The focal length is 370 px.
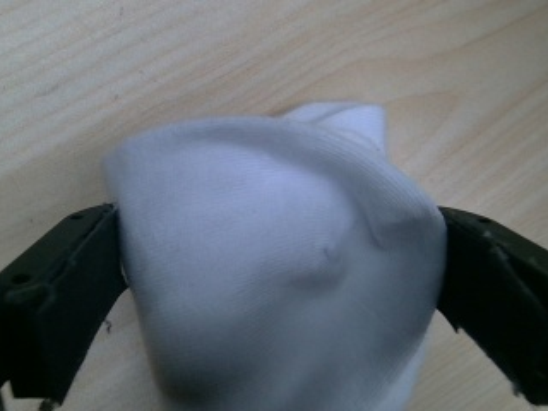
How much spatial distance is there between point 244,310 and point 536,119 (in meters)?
0.13

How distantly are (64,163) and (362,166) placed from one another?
0.294 ft

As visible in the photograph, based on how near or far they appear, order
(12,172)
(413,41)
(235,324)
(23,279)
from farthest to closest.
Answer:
(413,41) > (12,172) > (235,324) > (23,279)

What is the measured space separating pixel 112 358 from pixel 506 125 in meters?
0.16

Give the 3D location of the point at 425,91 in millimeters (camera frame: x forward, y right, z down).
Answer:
(134, 52, -40)

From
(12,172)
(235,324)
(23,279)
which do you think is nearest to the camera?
(23,279)

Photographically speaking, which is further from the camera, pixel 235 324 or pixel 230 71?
pixel 230 71

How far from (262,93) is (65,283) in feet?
0.28

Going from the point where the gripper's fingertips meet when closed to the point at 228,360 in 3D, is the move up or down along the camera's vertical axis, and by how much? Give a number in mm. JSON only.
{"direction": "down", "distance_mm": 28}

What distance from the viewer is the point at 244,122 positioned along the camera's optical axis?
89mm

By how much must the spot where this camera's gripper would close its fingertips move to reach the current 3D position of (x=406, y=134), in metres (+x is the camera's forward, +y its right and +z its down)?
(0.020, 0.047, -0.032)

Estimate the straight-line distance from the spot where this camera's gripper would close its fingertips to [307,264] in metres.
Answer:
0.03

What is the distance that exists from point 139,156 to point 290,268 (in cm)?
4.6

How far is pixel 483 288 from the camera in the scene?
0.08 meters

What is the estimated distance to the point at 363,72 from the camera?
0.426 ft

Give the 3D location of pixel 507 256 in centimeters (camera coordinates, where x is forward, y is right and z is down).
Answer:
(7.6, 4.5, 1.0)

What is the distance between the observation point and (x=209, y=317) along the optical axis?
8.4 centimetres

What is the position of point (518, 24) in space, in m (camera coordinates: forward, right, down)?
(0.140, 0.087, -0.065)

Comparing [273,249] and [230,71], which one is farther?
[230,71]

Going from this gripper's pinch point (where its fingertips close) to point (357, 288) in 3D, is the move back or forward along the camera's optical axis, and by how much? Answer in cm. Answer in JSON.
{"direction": "back", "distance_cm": 2.2}

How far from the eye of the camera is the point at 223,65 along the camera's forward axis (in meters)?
0.12

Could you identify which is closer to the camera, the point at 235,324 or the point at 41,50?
the point at 235,324

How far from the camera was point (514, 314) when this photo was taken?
0.241 ft

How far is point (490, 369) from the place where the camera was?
144mm

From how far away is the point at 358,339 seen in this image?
0.09 meters

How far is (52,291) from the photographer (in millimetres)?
61

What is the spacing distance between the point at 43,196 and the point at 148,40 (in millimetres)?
60
